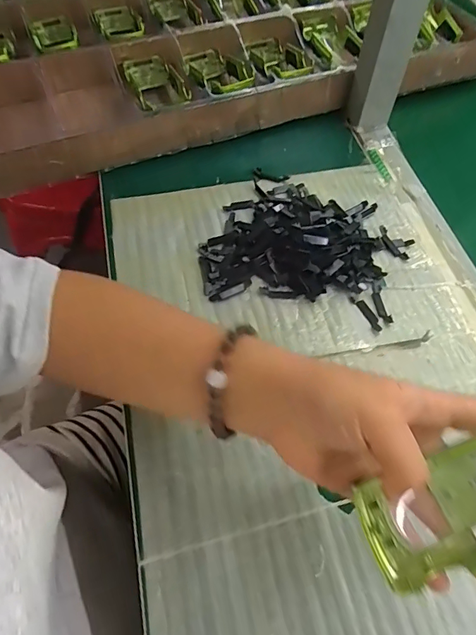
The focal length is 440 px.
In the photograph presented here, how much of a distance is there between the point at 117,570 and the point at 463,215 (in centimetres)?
75.0

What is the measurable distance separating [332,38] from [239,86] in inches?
8.54

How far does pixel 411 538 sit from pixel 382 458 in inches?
2.29

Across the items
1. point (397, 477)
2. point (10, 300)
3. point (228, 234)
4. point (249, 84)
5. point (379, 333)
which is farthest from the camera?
point (249, 84)

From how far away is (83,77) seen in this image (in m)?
0.516

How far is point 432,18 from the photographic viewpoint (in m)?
0.577

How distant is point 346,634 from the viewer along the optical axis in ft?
0.917

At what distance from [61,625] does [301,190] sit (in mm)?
393

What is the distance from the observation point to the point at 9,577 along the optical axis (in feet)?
0.683

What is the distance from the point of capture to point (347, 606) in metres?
0.286

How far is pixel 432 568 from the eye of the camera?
0.221 m

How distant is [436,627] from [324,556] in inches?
3.03

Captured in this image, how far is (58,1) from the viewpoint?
0.541 metres

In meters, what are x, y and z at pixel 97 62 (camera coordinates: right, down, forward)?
(-0.168, -0.305, 0.506)

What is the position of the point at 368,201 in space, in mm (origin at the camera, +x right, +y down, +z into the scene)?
(137, -122, 442)

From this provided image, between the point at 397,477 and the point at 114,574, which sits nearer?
the point at 397,477

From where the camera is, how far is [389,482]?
0.210 meters

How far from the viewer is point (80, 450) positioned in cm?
51.8

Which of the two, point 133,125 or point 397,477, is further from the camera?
point 133,125

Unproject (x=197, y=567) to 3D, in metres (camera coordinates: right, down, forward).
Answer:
(-0.025, 0.159, 0.298)

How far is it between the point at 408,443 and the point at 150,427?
7.54 inches

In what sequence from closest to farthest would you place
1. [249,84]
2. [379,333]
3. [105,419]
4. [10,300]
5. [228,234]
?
1. [10,300]
2. [379,333]
3. [228,234]
4. [249,84]
5. [105,419]

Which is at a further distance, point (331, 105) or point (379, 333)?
point (331, 105)
